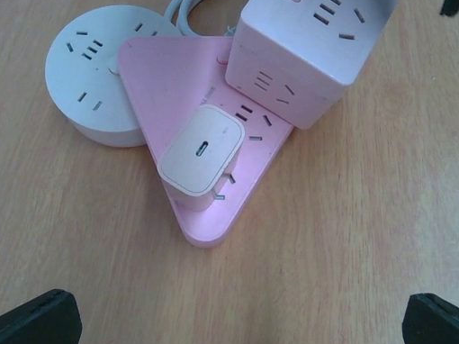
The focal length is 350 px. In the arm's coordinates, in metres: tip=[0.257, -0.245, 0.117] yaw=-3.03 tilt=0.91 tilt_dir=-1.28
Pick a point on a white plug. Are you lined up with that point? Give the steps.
White plug: at (200, 150)
Spot straight below the gripper: (286, 333)
Offset right in the image ≈ -0.027 m
Offset up in the image ≈ 0.072 m
Image right, in the arm's axes = (cos(yaw), sin(yaw)) = (cos(-3.03), sin(-3.03)) = (-0.994, -0.111)
Image up, in the arm's axes = (-sin(yaw), cos(yaw)) = (0.111, -0.994)
Move = offset right · image right + offset up · image up = -0.027 · (-0.994, -0.111) + 0.072 · (0.111, -0.994) = (0.035, -0.069) m
Target = tip + move = (0.257, -0.245) + (0.035, -0.069) = (0.292, -0.314) m
Length of the move = √(0.035² + (-0.069)²) = 0.077 m
Lined up (within 0.02 m)? 0.077 ≥ 0.02, so no
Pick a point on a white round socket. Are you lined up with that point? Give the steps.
White round socket: at (91, 74)
Spot straight below the gripper: (286, 333)
Offset right in the image ≈ -0.121 m
Offset up in the image ≈ 0.160 m
Image right, in the arm's axes = (cos(yaw), sin(yaw)) = (cos(-3.03), sin(-3.03)) = (-0.994, -0.111)
Image up, in the arm's axes = (-sin(yaw), cos(yaw)) = (0.111, -0.994)
Move = offset right · image right + offset up · image up = -0.121 · (-0.994, -0.111) + 0.160 · (0.111, -0.994) = (0.138, -0.146) m
Target = tip + move = (0.257, -0.245) + (0.138, -0.146) = (0.395, -0.391) m
Length of the move = √(0.138² + (-0.146)²) = 0.201 m
Lined up (within 0.02 m)? 0.201 ≥ 0.02, so no
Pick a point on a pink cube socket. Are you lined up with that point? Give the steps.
Pink cube socket: at (310, 47)
Spot straight below the gripper: (286, 333)
Offset right in the image ≈ 0.025 m
Offset up in the image ≈ 0.113 m
Image right, in the arm's axes = (cos(yaw), sin(yaw)) = (cos(-3.03), sin(-3.03)) = (-0.994, -0.111)
Image up, in the arm's axes = (-sin(yaw), cos(yaw)) = (0.111, -0.994)
Move = offset right · image right + offset up · image up = 0.025 · (-0.994, -0.111) + 0.113 · (0.111, -0.994) = (-0.012, -0.115) m
Target = tip + move = (0.257, -0.245) + (-0.012, -0.115) = (0.245, -0.360) m
Length of the move = √((-0.012)² + (-0.115)²) = 0.116 m
Lined up (within 0.02 m)? 0.116 ≥ 0.02, so no
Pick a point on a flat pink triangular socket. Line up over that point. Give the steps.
Flat pink triangular socket: at (164, 72)
Spot straight below the gripper: (286, 333)
Offset right in the image ≈ -0.061 m
Offset up in the image ≈ 0.142 m
Image right, in the arm's axes = (cos(yaw), sin(yaw)) = (cos(-3.03), sin(-3.03)) = (-0.994, -0.111)
Image up, in the arm's axes = (-sin(yaw), cos(yaw)) = (0.111, -0.994)
Move = offset right · image right + offset up · image up = -0.061 · (-0.994, -0.111) + 0.142 · (0.111, -0.994) = (0.076, -0.134) m
Target = tip + move = (0.257, -0.245) + (0.076, -0.134) = (0.333, -0.379) m
Length of the move = √(0.076² + (-0.134)²) = 0.154 m
Lined up to begin with (within 0.02 m)? 0.154 ≥ 0.02, so no
